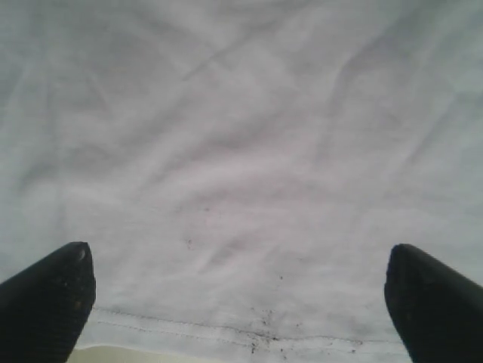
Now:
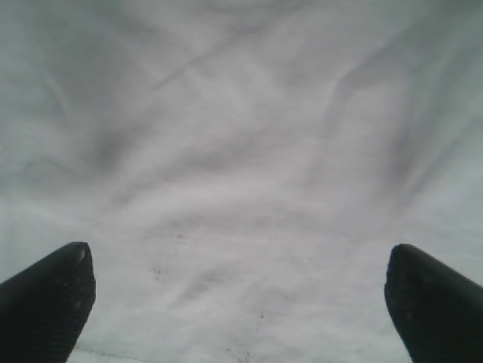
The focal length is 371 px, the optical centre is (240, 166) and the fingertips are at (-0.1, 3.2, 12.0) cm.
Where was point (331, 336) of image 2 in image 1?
[342, 293]
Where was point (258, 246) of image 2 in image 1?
[275, 215]
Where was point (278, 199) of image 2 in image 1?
[290, 172]
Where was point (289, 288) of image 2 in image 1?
[303, 251]
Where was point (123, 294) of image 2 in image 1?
[159, 263]
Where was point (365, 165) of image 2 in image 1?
[366, 141]
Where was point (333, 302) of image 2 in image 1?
[342, 263]
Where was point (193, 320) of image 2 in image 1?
[221, 283]
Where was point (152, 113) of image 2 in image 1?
[180, 101]
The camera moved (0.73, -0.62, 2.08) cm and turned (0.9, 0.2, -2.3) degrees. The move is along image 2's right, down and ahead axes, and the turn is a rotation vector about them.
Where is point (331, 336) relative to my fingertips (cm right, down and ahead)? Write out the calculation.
In image 1: (342, 293)
Lens distortion: small
Corrected for the turn = (342, 293) rotated by (-0.9, -0.2, 2.3) degrees = (336, 303)
Disparity in y = 303 - 336 = -33 px
Pixels from centre = 303 - 166 = 137 px
Depth = (focal length × move down - pixels from centre × move ahead) / disparity = (371 × (-0.62) - 137 × 2.08) / (-33) = (-230.02 - 284.96) / (-33) = -514.98 / (-33) = 15.6 cm
Right of the camera = (x - centre x) × depth / focal length = (331 - 240) × 15.6 / 371 = 3.8 cm
Down from the camera = (y - centre y) × depth / focal length = (336 - 166) × 15.6 / 371 = 7.1 cm
Offset = (right, down, depth) - fingertips = (3.8, 7.1, 15.6) - (-0.1, 3.2, 12.0) = (3.9, 3.9, 3.6) cm
Between the fingers? no
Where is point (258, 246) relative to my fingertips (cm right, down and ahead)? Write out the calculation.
In image 1: (275, 215)
Lens distortion: small
Corrected for the turn = (275, 215) rotated by (-0.9, -0.2, 2.3) degrees = (272, 222)
Disparity in y = 222 - 246 = -24 px
Pixels from centre = 222 - 166 = 56 px
Depth = (focal length × move down - pixels from centre × move ahead) / disparity = (371 × (-0.62) - 56 × 2.08) / (-24) = (-230.02 - 116.48) / (-24) = -346.5 / (-24) = 14.4 cm
Right of the camera = (x - centre x) × depth / focal length = (258 - 240) × 14.4 / 371 = 0.7 cm
Down from the camera = (y - centre y) × depth / focal length = (246 - 166) × 14.4 / 371 = 3.1 cm
Offset = (right, down, depth) - fingertips = (0.7, 3.1, 14.4) - (-0.1, 3.2, 12.0) = (0.8, -0.1, 2.4) cm
Between the fingers? no
